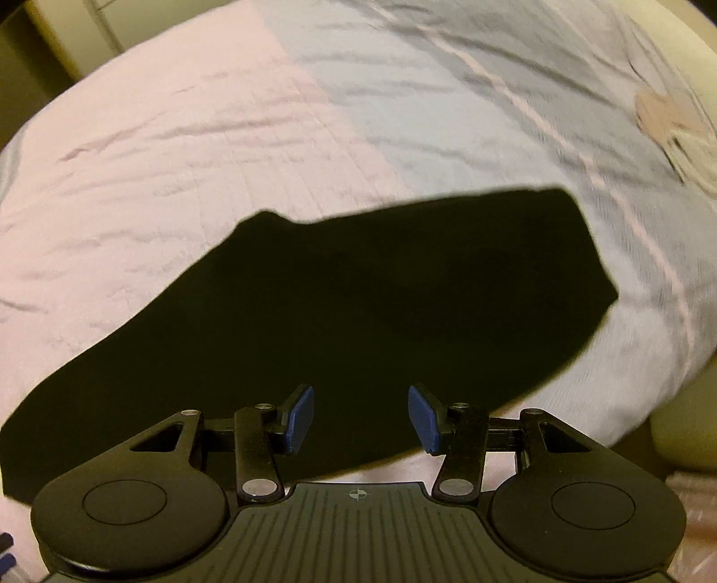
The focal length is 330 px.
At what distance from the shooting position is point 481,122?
386 mm

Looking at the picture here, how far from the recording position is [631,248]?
303 mm

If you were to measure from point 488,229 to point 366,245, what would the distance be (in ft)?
0.39

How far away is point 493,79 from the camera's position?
422 millimetres

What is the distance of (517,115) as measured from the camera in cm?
38.9

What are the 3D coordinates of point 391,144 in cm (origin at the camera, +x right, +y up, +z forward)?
(5.0, 21.1, 38.4)

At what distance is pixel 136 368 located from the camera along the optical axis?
0.975 feet

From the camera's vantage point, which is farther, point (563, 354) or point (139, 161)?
point (139, 161)

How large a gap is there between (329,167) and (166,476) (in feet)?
1.26

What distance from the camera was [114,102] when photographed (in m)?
0.49

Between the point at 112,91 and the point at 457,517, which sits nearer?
the point at 457,517

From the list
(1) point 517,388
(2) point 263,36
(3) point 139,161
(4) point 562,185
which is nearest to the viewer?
(1) point 517,388

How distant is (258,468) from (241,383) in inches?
9.07

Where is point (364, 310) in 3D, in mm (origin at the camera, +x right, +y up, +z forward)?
(11, 0, 287)

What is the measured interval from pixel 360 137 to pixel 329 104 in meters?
0.09

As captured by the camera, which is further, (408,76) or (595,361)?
(408,76)

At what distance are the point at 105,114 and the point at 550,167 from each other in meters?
0.85

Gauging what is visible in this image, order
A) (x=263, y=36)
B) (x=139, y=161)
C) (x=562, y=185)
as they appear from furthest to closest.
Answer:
(x=263, y=36) → (x=139, y=161) → (x=562, y=185)

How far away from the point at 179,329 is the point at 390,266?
22.0cm

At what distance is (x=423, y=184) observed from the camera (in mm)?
354

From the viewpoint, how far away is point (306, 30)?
503 millimetres

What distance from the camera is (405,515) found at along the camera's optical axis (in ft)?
0.17

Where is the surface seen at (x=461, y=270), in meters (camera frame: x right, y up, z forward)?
(0.098, 0.035, 0.287)
